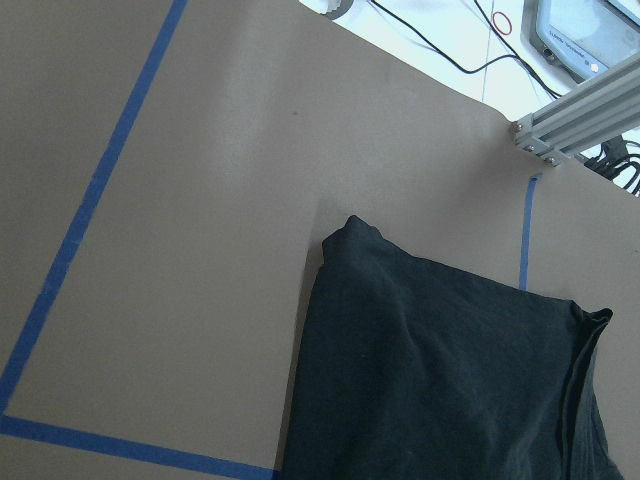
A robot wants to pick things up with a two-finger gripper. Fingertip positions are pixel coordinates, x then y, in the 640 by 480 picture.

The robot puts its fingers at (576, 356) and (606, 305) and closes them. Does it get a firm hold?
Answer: Yes

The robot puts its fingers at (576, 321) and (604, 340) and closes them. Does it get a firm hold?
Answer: Yes

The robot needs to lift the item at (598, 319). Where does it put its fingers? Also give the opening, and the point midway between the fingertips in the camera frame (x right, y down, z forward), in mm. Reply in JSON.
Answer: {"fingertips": [[572, 315], [609, 346]], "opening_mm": 60, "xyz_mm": [286, 93, 491]}

